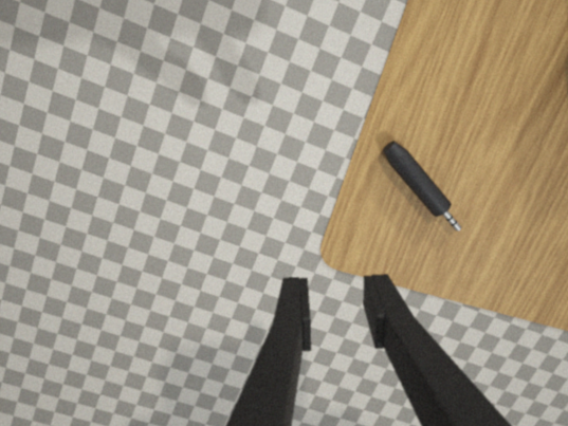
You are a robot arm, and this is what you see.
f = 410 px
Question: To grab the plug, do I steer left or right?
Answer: right

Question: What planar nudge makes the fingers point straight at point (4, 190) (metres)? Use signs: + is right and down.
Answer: (-0.143, -0.003)

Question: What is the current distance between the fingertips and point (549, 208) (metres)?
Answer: 0.141

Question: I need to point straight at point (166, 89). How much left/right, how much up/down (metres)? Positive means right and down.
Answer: (-0.066, -0.048)

